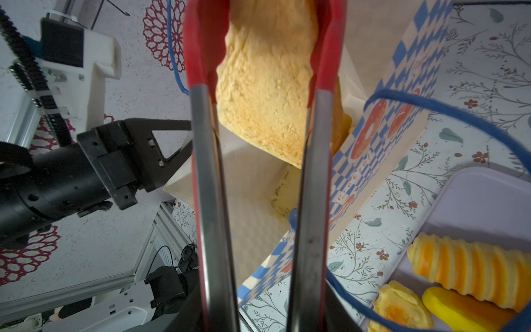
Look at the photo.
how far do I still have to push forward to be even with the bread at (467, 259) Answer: 94 mm
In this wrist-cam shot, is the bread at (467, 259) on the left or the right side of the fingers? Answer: right
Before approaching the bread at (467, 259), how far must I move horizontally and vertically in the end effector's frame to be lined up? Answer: 262 mm to the right and 124 mm down
